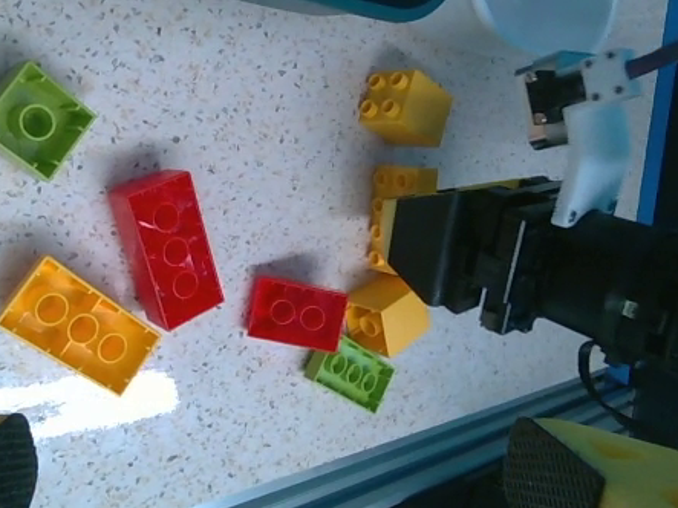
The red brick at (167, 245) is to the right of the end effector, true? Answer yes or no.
no
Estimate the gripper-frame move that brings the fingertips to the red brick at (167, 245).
left: 4.4 cm, down: 4.9 cm, forward: 15.6 cm
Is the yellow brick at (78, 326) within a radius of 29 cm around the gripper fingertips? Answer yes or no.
yes
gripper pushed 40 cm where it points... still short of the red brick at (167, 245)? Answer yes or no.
no
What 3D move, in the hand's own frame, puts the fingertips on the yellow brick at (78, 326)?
left: 7.7 cm, down: 7.0 cm, forward: 12.5 cm
